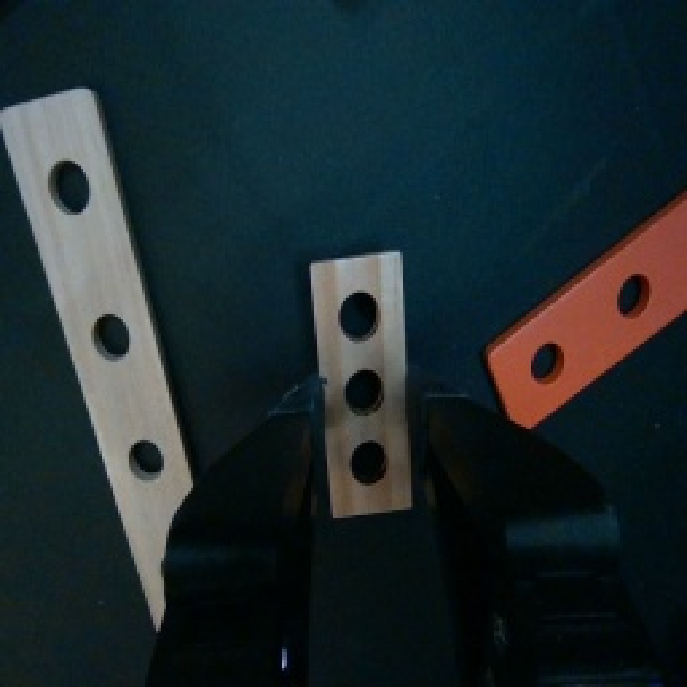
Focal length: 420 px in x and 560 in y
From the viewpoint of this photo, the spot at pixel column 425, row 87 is 13 cm away.
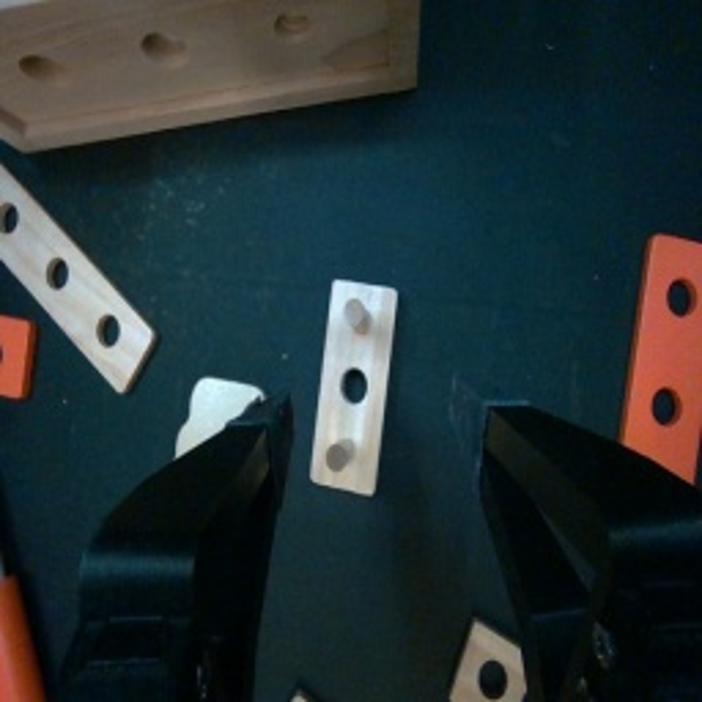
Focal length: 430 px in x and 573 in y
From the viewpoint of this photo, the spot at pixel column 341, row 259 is 20 cm away.
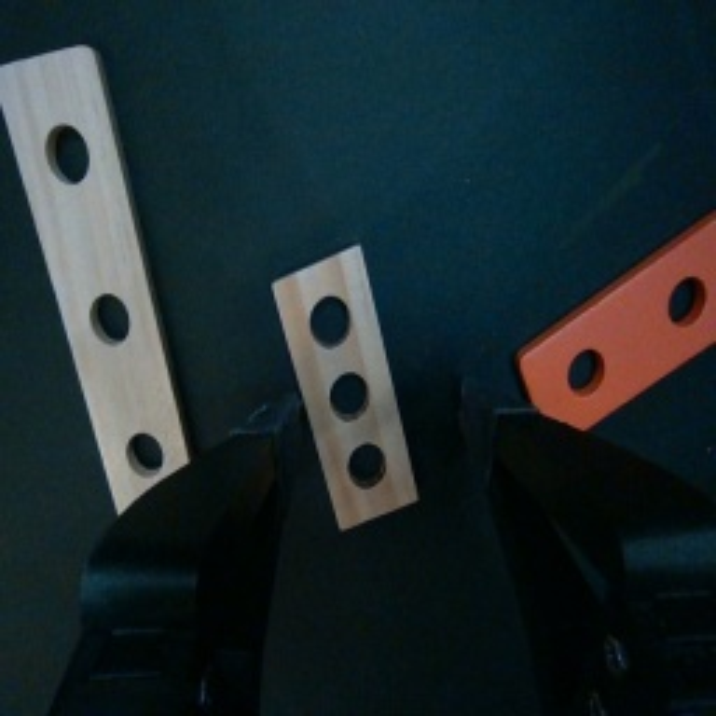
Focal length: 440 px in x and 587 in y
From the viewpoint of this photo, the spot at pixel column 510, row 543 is 11 cm away.
